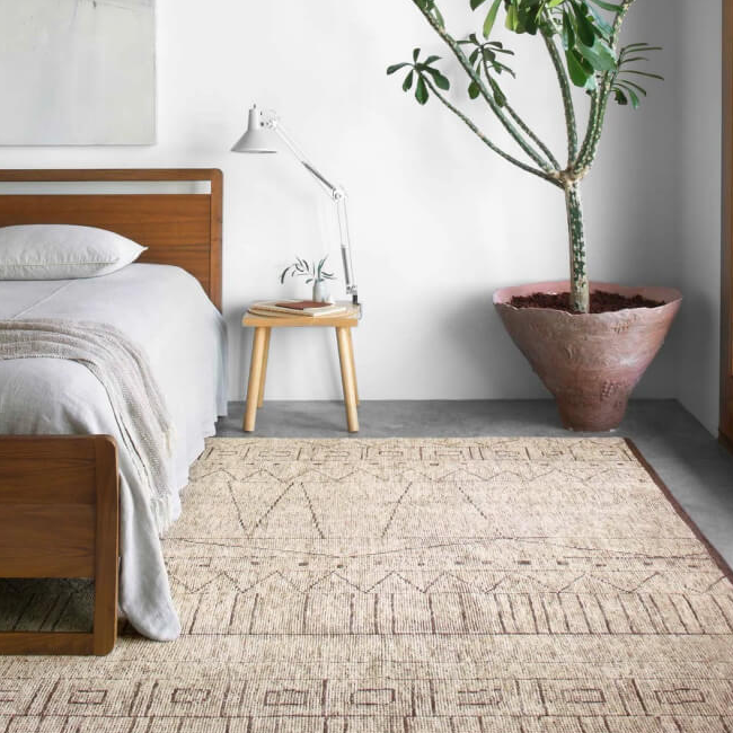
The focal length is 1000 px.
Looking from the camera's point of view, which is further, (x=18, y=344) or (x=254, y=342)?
(x=254, y=342)

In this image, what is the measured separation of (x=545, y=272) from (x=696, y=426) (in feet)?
2.63

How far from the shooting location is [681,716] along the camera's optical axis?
1.66m

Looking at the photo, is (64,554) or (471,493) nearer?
(64,554)

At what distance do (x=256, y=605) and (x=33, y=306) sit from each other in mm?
1099

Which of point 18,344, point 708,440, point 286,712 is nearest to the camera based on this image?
point 286,712

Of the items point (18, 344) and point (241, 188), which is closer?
point (18, 344)

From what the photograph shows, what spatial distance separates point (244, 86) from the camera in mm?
3718

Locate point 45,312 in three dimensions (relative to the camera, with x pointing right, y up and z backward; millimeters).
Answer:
(-824, 138, -2570)

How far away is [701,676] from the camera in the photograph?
179 cm

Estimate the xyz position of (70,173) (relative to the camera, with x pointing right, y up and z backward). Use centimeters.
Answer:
(-110, 72, -371)

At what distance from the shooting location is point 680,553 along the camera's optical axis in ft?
7.71

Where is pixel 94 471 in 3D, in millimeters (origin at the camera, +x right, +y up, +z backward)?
(-498, -193, -1840)

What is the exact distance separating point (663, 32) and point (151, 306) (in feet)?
7.05

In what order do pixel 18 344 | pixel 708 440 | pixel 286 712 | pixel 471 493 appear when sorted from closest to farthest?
pixel 286 712 → pixel 18 344 → pixel 471 493 → pixel 708 440

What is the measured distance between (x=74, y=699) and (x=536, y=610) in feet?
2.98

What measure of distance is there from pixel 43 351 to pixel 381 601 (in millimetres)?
886

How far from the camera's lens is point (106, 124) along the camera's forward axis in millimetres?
3712

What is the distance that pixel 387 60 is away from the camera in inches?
145

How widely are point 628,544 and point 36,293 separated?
1.78 m

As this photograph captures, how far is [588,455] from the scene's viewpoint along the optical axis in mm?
3122

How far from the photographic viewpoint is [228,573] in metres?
2.26

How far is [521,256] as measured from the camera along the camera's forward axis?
3.82 m
